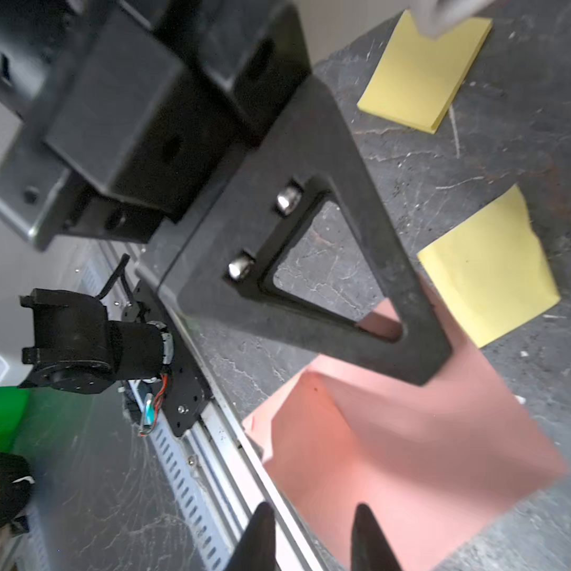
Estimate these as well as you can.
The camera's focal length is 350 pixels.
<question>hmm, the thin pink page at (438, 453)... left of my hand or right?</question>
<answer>Right</answer>
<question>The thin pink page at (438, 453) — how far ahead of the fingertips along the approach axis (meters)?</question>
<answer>About 0.019 meters</answer>
